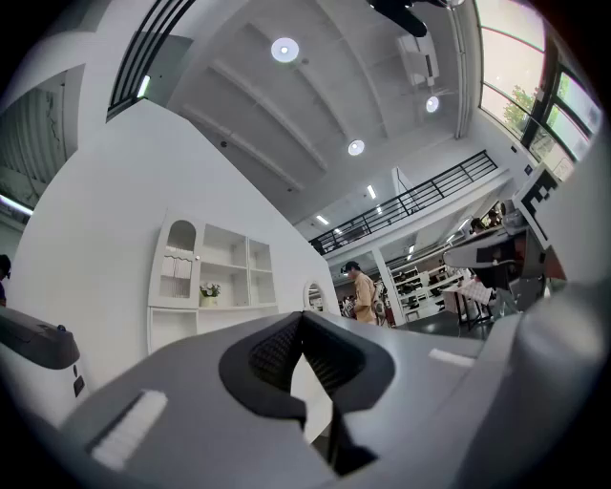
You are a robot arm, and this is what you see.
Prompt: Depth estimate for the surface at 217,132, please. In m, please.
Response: 3.426 meters.

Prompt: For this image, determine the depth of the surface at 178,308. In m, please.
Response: 0.617 meters.

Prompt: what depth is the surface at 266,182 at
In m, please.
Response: 5.254 meters.

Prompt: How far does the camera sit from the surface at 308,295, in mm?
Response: 2022 millimeters.

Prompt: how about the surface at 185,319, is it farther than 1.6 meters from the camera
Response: No.

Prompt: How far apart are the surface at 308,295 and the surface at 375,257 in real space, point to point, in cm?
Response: 314.9 centimeters.

